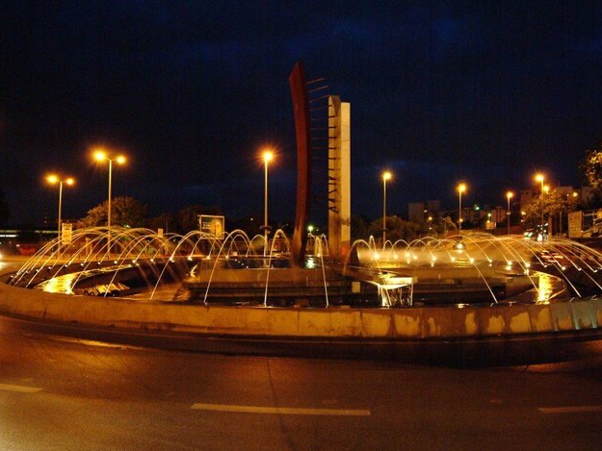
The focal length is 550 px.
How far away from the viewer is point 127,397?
7017 mm

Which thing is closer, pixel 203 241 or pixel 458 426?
pixel 458 426

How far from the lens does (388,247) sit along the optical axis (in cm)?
4789

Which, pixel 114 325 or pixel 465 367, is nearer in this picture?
pixel 465 367

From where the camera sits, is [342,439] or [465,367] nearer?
[342,439]

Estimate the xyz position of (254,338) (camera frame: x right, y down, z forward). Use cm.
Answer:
(-90, 220, 1085)

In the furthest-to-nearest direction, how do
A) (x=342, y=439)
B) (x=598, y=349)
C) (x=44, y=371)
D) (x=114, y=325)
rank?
(x=114, y=325) → (x=598, y=349) → (x=44, y=371) → (x=342, y=439)

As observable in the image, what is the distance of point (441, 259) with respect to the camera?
3503cm

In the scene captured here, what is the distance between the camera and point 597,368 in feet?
27.9

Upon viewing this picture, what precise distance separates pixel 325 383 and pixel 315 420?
163cm

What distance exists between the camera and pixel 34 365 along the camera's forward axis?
877 cm

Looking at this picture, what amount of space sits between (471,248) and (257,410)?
1699 inches

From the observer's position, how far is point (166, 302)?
38.6ft

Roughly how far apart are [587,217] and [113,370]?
3003 inches

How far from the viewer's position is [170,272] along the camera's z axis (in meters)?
28.5

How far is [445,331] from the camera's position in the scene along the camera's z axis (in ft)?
35.1

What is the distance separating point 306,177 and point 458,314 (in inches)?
431

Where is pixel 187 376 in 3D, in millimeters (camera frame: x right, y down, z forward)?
(-1644, 2191, 8094)

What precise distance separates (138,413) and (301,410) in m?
1.86

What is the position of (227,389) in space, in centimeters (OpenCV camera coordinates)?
(-96, 218, 736)

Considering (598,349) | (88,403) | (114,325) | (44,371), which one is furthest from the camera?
(114,325)

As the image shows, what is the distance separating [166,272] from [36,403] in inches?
870

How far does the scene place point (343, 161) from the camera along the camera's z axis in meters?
26.2
